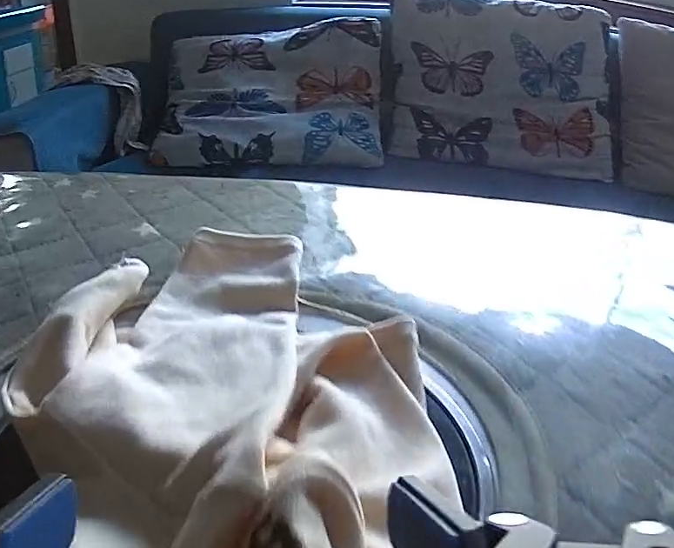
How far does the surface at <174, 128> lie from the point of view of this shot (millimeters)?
1669

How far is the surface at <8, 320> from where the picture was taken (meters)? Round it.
0.37

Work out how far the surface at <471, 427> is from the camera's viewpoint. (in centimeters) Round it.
30

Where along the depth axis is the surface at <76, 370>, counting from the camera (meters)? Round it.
0.26

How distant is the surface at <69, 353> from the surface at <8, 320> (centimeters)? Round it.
13

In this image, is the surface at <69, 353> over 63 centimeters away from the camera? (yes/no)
no

